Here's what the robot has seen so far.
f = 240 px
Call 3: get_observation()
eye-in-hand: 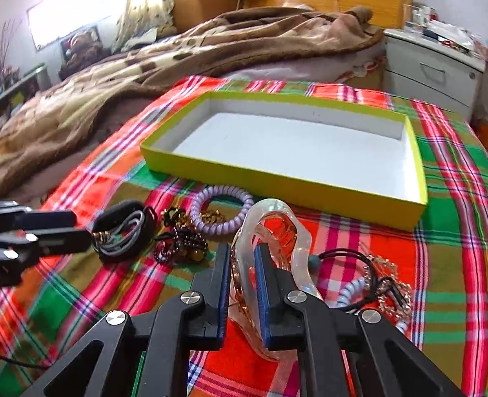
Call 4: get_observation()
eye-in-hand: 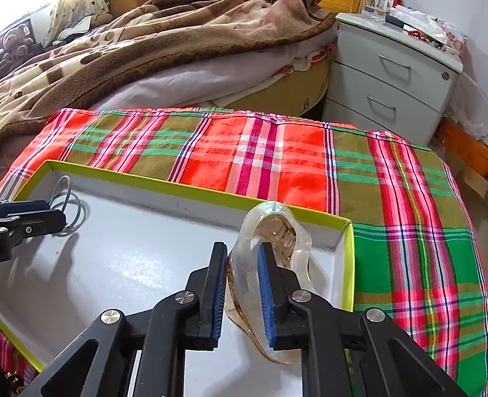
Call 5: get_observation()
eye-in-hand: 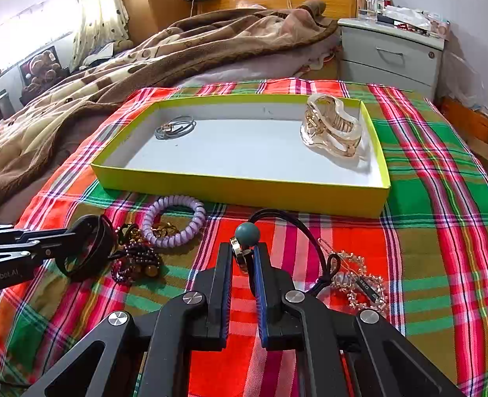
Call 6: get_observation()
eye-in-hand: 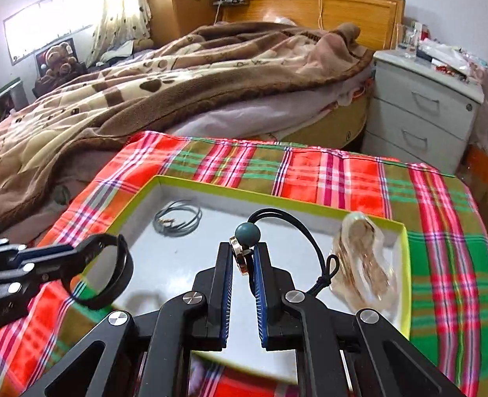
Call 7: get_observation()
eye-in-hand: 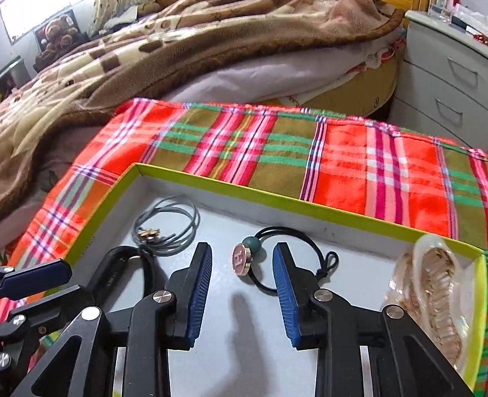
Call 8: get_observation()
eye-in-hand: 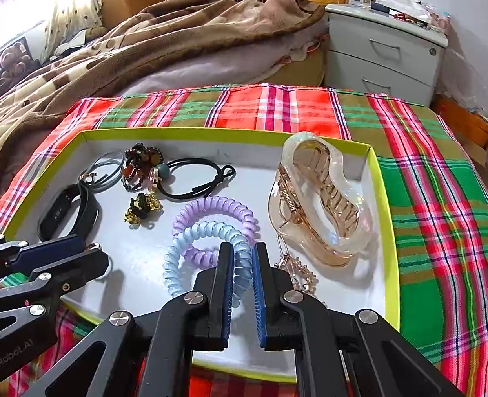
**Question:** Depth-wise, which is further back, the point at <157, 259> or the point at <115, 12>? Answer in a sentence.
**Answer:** In terms of distance to the camera, between the point at <157, 259> and the point at <115, 12> the larger belongs to the point at <115, 12>.

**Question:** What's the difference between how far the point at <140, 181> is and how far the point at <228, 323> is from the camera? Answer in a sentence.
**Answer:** Along the optical axis, the point at <140, 181> is offset behind the point at <228, 323> by 115 millimetres.

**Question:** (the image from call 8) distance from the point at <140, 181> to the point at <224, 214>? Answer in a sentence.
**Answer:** Measured in 3D, the distance from the point at <140, 181> to the point at <224, 214> is 79 millimetres.

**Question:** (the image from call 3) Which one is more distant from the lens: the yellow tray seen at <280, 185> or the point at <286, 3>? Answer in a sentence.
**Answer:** Comparing the point at <286, 3> and the yellow tray seen at <280, 185>, the more distant object is the point at <286, 3>.

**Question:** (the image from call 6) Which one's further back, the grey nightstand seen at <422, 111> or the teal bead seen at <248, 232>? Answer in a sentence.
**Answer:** Ranking the grey nightstand seen at <422, 111> and the teal bead seen at <248, 232> by depth, the farther comes out as the grey nightstand.

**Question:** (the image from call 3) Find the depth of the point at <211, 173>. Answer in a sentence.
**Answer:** The distance from the camera to the point at <211, 173> is 211 millimetres.

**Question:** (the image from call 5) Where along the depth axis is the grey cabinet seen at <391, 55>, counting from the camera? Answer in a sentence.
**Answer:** Seen from the camera, the grey cabinet seen at <391, 55> lies at a depth of 604 millimetres.

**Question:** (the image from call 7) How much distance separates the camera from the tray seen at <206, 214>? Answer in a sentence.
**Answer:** The camera is separated from the tray seen at <206, 214> by 180 millimetres.

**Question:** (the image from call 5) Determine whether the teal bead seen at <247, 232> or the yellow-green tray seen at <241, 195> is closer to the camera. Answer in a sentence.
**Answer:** When the teal bead seen at <247, 232> and the yellow-green tray seen at <241, 195> are compared by distance to the camera, the closer is the teal bead.

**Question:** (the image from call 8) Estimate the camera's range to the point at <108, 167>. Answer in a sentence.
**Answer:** Measured from the camera, the point at <108, 167> is 207 millimetres away.

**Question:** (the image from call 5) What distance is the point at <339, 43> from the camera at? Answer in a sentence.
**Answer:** From where the picture was taken, the point at <339, 43> is about 761 millimetres away.

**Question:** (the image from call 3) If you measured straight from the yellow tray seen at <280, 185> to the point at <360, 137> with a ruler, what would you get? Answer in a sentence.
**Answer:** The distance separating the yellow tray seen at <280, 185> and the point at <360, 137> is roughly 143 millimetres.

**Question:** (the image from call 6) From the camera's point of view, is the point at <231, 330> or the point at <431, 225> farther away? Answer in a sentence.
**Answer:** In terms of distance to the camera, between the point at <431, 225> and the point at <231, 330> the larger belongs to the point at <431, 225>.

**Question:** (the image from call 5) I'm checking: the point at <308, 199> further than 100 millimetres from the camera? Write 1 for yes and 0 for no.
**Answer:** 1

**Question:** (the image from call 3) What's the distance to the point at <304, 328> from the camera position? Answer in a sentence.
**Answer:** The distance between the lens and the point at <304, 328> is 63 millimetres.

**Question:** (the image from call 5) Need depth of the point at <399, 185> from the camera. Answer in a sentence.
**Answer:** The camera sees the point at <399, 185> at a depth of 187 millimetres.

